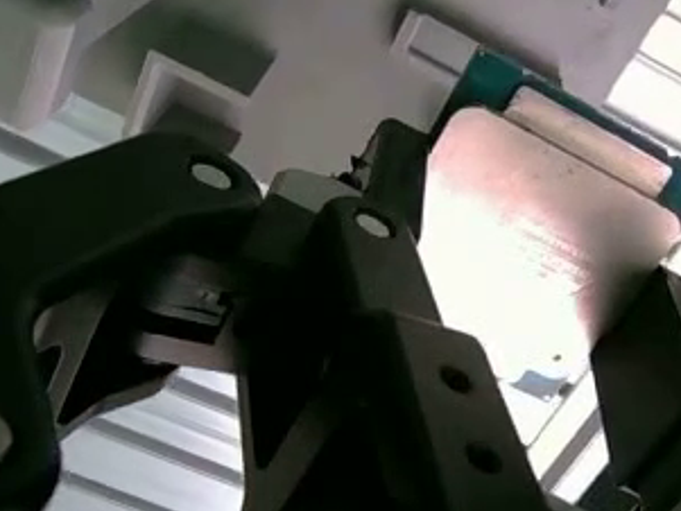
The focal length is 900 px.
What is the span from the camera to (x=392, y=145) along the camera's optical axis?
14.3cm

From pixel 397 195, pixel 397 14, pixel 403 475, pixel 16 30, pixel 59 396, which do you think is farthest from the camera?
pixel 397 14

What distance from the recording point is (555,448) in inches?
15.58

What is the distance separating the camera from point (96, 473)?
17.33 inches

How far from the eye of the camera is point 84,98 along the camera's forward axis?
1.133ft

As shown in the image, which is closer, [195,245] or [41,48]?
[195,245]

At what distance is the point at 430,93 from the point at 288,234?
0.692 ft

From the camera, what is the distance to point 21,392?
7.6 cm

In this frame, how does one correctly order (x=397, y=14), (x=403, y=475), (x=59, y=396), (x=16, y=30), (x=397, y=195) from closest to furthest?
(x=403, y=475) → (x=59, y=396) → (x=397, y=195) → (x=16, y=30) → (x=397, y=14)

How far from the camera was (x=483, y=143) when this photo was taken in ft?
0.463

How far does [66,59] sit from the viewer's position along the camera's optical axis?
0.618 feet

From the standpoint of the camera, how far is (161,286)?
0.108m

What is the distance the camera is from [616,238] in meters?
0.147

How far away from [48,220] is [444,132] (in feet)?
0.213

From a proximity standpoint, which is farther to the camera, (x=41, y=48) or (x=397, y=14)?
(x=397, y=14)

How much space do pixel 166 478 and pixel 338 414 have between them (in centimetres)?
36.4

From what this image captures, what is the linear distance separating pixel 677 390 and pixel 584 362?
0.033 meters

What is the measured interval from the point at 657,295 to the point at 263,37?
20.5 cm

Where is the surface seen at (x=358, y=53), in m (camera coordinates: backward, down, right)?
(-0.315, -0.070, 0.007)

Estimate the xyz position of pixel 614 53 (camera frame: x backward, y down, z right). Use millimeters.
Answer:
(-299, -69, 93)

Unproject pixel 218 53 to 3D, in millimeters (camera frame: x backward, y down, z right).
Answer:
(-307, -67, -39)

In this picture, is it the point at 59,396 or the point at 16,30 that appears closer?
the point at 59,396

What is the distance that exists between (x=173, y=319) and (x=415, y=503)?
0.048 meters
